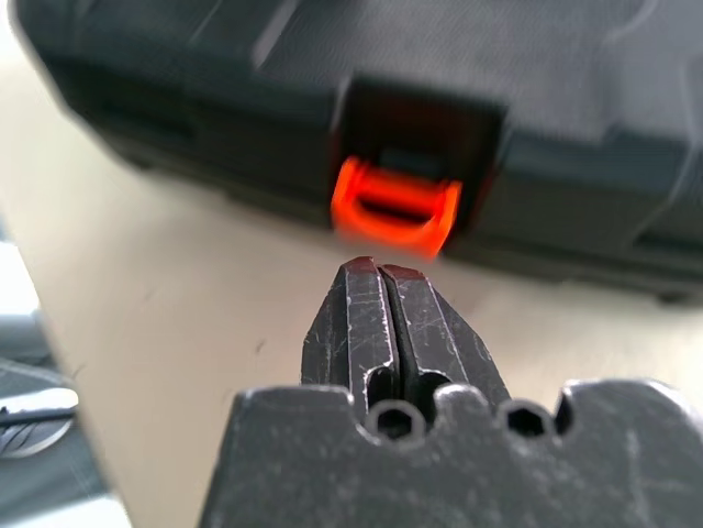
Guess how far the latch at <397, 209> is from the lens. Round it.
~4 inches
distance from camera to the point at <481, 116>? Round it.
~4 inches
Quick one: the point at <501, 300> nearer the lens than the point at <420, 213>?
no
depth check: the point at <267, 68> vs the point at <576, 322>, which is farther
the point at <576, 322>
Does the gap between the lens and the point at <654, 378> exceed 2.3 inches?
yes
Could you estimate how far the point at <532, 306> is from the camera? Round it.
~6 inches
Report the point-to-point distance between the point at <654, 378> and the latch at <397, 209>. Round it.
~4 inches
